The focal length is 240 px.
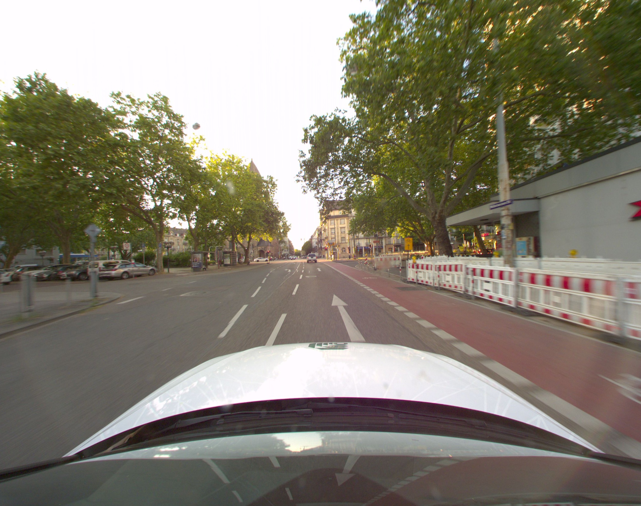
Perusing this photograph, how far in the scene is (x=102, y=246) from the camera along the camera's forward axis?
2826 inches

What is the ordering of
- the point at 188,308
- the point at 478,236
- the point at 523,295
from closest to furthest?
the point at 523,295 → the point at 188,308 → the point at 478,236

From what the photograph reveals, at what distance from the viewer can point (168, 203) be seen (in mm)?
22942

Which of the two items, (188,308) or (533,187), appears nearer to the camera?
(188,308)

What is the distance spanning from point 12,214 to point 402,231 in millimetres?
55797

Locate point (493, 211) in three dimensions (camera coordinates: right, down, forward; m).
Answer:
(7.48, -1.76, 10.62)

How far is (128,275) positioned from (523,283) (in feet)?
90.7

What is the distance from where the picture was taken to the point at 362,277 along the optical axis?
48.9ft

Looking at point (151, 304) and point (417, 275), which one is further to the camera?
point (417, 275)

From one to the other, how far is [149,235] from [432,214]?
3118 inches

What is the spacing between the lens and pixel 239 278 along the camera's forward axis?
15953mm

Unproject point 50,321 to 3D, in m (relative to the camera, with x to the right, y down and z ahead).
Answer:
(-7.11, 1.78, 6.22)

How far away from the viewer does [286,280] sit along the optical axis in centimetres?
1406

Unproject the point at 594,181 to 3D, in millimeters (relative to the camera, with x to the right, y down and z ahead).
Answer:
(9266, -2381, 8260)

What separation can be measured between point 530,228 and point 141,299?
1684 cm

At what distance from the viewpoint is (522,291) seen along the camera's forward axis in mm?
6105

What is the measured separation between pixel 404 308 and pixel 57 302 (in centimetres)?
1227

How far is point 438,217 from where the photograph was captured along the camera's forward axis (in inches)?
664

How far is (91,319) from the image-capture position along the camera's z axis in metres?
6.27

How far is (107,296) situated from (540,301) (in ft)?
49.5

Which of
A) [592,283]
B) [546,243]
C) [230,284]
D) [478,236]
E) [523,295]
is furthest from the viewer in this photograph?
[478,236]

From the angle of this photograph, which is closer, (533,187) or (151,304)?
(151,304)

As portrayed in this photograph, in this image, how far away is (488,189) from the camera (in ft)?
85.2
